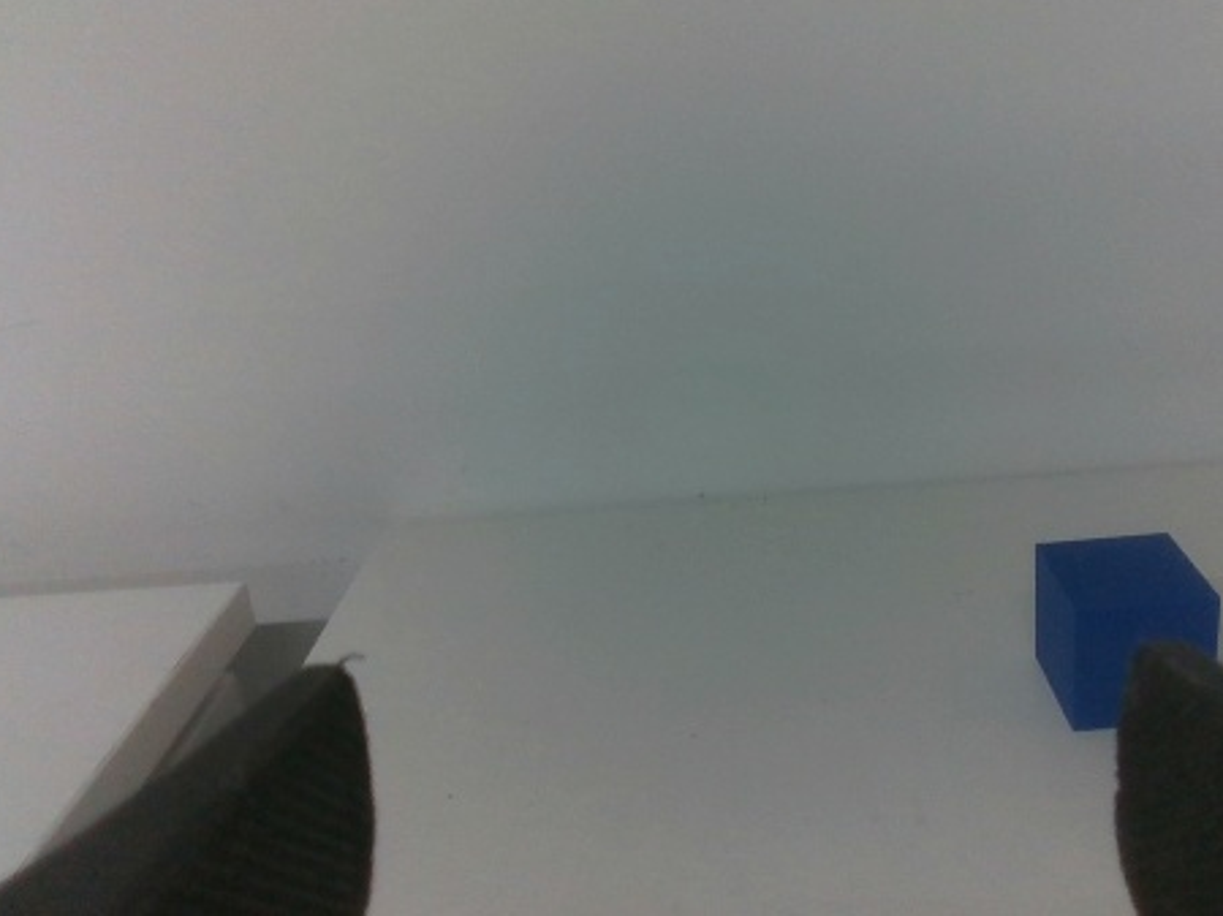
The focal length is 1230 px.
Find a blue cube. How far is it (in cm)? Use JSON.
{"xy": [1123, 591], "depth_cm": 44.0}
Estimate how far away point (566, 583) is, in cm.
59.6
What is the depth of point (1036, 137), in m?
0.593
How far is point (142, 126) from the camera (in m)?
0.603
